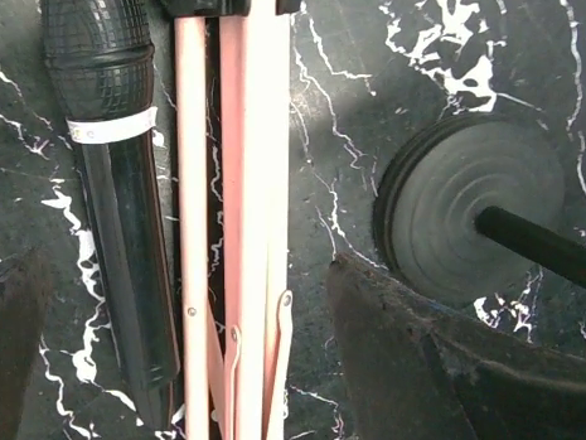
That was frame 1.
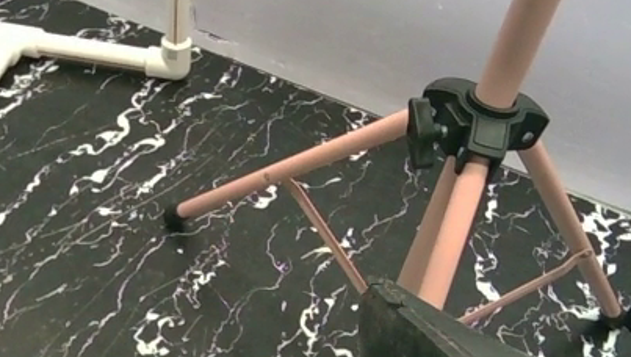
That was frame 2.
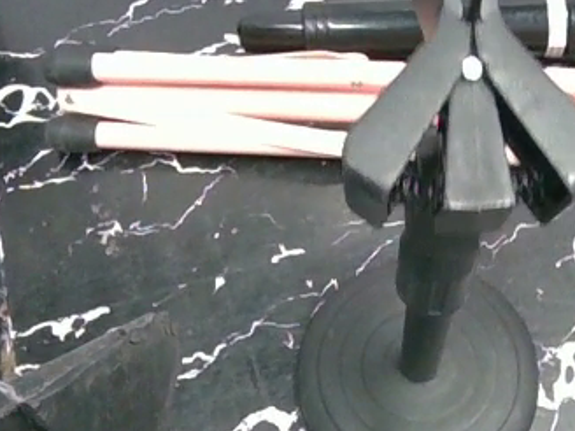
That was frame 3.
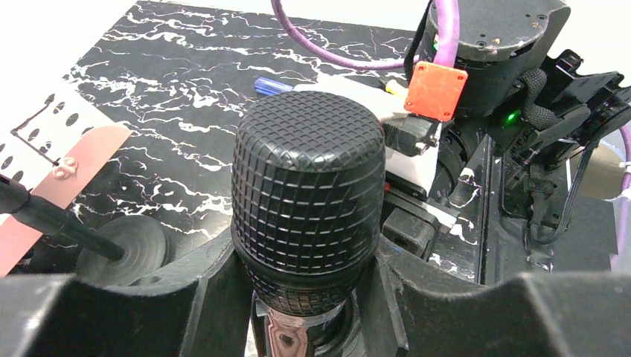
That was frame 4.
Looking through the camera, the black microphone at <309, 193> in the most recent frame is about 78 mm away.
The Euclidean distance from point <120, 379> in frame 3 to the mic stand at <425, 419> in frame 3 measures 211 mm.
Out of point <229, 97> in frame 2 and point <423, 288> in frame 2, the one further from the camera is point <229, 97> in frame 2.
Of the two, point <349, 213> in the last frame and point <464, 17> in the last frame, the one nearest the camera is point <349, 213> in the last frame.
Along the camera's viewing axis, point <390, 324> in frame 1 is 107 mm out.
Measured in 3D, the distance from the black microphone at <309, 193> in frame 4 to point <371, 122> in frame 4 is 27 mm.
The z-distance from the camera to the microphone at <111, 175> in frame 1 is 219 mm.
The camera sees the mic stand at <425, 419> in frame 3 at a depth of 312 mm.
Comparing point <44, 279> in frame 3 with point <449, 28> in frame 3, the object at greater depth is point <44, 279> in frame 3.
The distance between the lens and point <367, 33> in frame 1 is 277 mm.
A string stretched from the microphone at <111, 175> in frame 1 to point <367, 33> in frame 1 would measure 146 mm.
